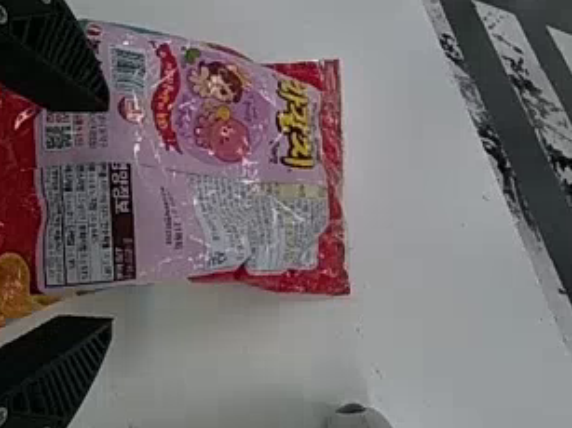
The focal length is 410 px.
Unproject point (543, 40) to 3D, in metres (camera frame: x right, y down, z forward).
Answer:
(1.640, -1.117, 2.687)

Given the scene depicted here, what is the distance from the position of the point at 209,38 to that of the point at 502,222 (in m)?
0.33

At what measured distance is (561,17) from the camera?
298.4 centimetres

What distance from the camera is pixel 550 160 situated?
208.4 cm

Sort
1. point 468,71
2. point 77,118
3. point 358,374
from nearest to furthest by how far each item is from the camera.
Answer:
point 77,118
point 358,374
point 468,71

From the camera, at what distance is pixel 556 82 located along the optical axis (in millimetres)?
2500

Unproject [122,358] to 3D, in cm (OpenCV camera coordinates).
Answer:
(-9.0, 7.9, 21.5)

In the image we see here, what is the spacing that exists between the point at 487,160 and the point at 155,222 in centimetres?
38.4

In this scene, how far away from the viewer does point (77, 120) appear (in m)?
0.18

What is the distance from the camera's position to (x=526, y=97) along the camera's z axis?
224.9cm

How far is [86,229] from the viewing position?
17.7 centimetres

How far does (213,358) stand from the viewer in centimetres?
23.6

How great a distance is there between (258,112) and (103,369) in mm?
170

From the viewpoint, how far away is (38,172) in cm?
17.5

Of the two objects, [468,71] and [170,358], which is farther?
[468,71]

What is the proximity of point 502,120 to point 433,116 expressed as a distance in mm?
1857

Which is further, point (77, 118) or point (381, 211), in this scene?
point (381, 211)

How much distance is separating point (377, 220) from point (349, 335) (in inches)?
4.03

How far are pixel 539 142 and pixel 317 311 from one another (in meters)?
2.25

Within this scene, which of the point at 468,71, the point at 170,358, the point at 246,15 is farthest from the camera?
the point at 468,71

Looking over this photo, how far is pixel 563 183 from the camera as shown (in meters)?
2.05

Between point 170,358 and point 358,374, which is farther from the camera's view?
point 358,374

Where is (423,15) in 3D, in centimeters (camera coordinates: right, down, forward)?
(17.5, -25.4, 52.6)
